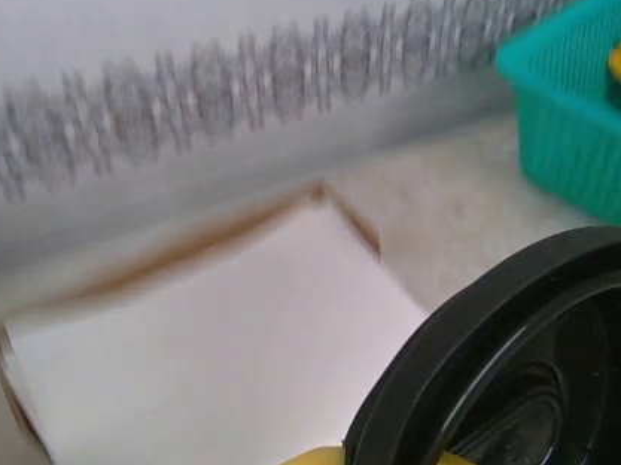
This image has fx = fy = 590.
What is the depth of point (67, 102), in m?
0.38
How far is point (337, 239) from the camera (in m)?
0.37
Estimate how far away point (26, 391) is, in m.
0.28
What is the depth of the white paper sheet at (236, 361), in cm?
30.3
